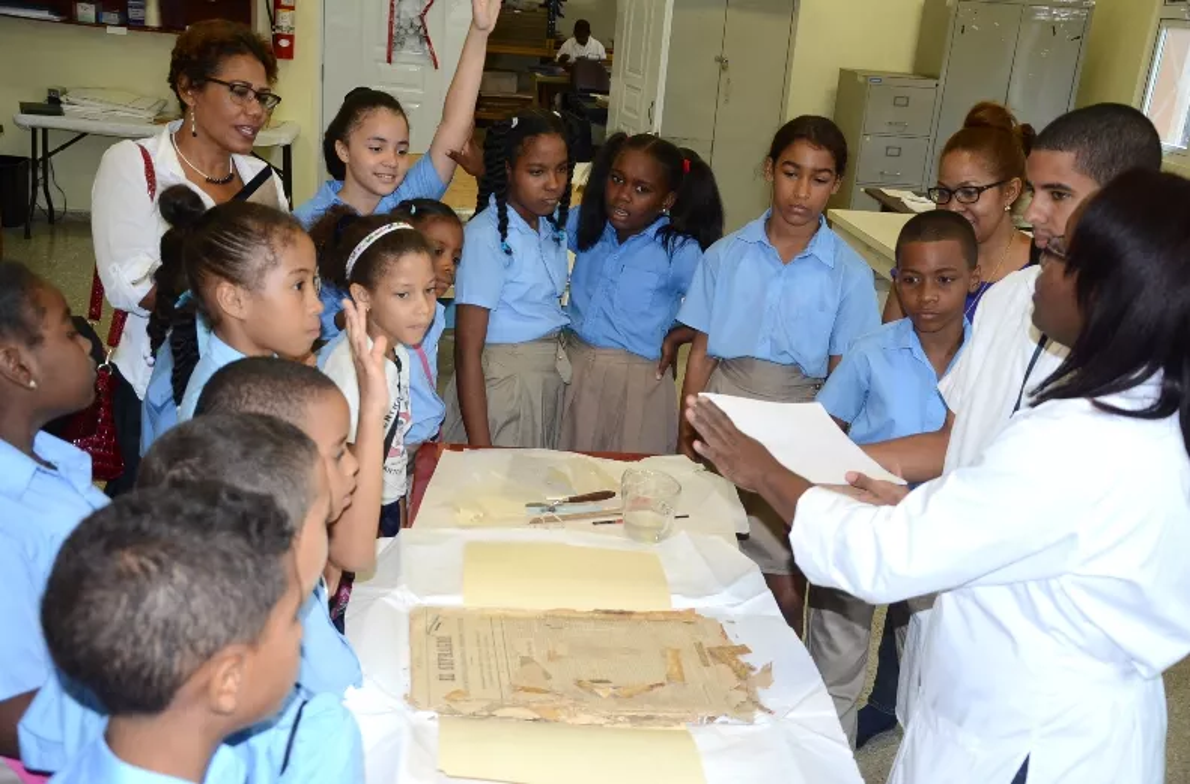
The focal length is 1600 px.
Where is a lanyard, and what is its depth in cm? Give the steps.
Location: (1029, 370)
Endpoints: (1010, 416), (1044, 336)
Span in pixels = √((1044 − 1010)² + (416 − 336)²) = 87 px
Real span ≈ 11.3 cm
Depth = focal length × real span / span in pixels = 1600 × 11.3 / 87 = 207.8 cm
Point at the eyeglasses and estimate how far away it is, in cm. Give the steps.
Location: (960, 193)
Endpoints: (930, 197), (1007, 181)
Span in pixels = √((1007 − 930)² + (197 − 181)²) = 79 px
Real span ≈ 14.1 cm
Depth = focal length × real span / span in pixels = 1600 × 14.1 / 79 = 285.6 cm
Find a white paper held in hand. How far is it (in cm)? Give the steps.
Location: (801, 438)
Endpoints: (703, 395), (903, 483)
Span in pixels = √((903 − 703)² + (483 − 395)²) = 219 px
Real span ≈ 29.5 cm
Depth = focal length × real span / span in pixels = 1600 × 29.5 / 219 = 215.5 cm
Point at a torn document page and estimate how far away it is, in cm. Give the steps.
Location: (578, 668)
Endpoints: (412, 656), (765, 677)
Span in pixels = √((765 − 412)² + (677 − 656)²) = 354 px
Real span ≈ 42.4 cm
Depth = focal length × real span / span in pixels = 1600 × 42.4 / 354 = 191.6 cm
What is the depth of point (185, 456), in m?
1.671
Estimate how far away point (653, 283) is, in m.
3.104
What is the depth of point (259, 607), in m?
1.495
